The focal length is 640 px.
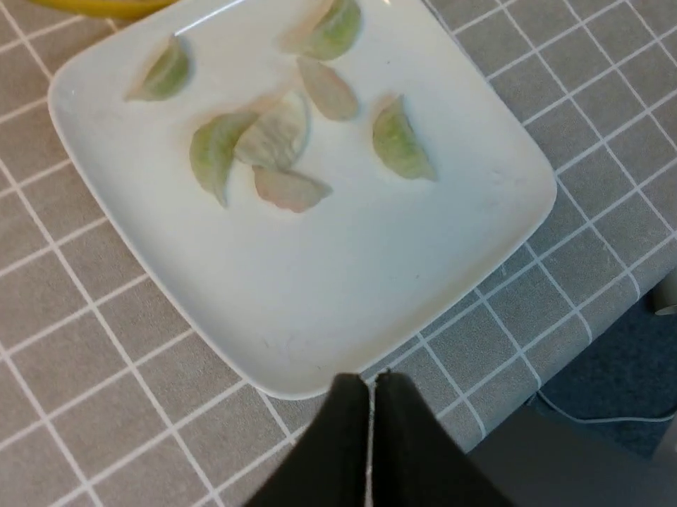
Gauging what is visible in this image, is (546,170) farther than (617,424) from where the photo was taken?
No

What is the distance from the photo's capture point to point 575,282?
40.7cm

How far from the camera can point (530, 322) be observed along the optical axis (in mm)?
393

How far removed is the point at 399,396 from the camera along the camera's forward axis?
0.102 meters

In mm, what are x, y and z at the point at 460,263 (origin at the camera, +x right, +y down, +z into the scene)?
(74, 6, 384)

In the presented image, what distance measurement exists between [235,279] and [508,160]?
0.613 feet

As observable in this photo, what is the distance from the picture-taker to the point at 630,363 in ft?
4.209

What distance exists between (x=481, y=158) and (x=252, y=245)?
0.157 m

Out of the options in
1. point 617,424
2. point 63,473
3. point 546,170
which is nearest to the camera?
point 63,473

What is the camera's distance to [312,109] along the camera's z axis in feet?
1.277

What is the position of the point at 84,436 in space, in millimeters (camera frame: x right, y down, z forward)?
(-127, 92, 324)

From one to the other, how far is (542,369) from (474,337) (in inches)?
1.92

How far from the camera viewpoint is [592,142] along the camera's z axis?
0.440 m

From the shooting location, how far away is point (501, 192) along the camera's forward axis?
40.0cm

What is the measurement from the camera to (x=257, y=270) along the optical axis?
0.358 metres

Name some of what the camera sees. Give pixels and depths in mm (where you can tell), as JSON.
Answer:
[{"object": "thin white cable", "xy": [621, 419]}, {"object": "cream cylinder", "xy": [671, 298], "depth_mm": 1299}]

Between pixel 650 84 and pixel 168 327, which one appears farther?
pixel 650 84

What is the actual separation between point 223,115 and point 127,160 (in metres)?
0.059
